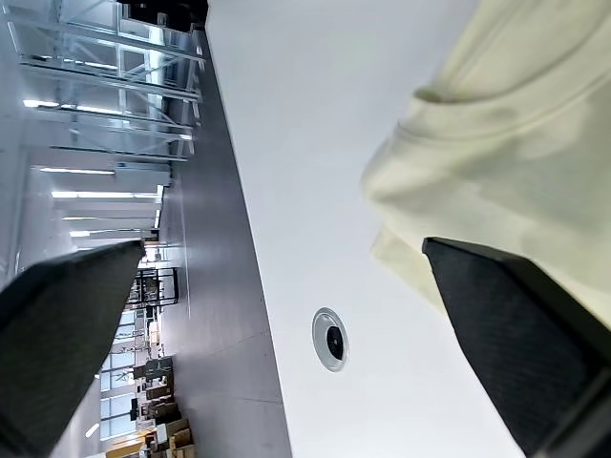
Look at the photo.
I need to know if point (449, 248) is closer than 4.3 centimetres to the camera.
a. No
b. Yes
a. No
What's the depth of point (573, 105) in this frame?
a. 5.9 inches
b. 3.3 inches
a. 5.9 inches
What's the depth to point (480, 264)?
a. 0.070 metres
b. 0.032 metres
a. 0.070 metres
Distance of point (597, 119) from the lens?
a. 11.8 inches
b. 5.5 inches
b. 5.5 inches
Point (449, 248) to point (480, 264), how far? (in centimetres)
1.5 centimetres
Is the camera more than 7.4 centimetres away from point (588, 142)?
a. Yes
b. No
a. Yes
